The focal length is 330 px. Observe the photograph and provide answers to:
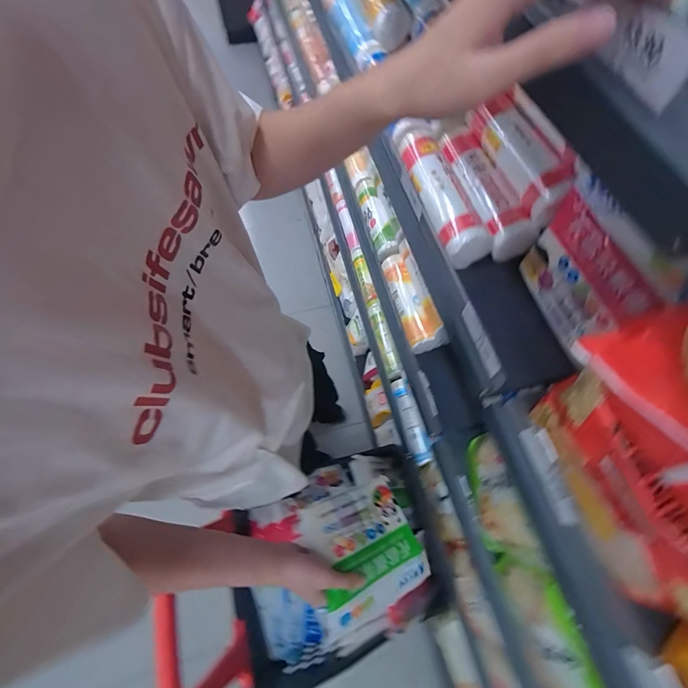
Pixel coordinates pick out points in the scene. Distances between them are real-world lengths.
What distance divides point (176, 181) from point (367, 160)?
84.7cm

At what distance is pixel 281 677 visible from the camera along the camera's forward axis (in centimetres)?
66.1

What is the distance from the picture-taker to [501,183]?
510 millimetres

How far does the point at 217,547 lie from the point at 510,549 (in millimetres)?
452

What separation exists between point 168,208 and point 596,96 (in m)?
0.290

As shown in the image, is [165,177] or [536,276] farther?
[536,276]

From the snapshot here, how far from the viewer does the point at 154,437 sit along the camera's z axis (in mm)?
232

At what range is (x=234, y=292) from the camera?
1.128 feet

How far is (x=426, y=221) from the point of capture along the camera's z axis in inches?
20.85

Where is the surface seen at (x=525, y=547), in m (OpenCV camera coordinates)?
(0.275, 0.309, 0.509)

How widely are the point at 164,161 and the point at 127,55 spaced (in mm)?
57

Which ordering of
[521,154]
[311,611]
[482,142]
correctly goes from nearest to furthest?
[521,154]
[482,142]
[311,611]

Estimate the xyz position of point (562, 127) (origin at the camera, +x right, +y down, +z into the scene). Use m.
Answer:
(0.156, -0.155, 0.239)

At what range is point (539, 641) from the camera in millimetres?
464

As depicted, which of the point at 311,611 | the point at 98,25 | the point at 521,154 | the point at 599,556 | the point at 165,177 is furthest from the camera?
the point at 311,611

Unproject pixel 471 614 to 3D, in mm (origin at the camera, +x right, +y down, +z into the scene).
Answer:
(280, 595, 735)

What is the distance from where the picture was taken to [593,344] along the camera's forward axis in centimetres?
26.7

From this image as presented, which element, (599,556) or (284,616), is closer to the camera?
(599,556)

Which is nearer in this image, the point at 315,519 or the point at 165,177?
the point at 165,177

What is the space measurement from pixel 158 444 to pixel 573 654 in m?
0.547

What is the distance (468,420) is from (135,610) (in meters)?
0.669

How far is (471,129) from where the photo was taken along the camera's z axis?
0.559 m

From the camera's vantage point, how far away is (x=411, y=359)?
2.526 ft
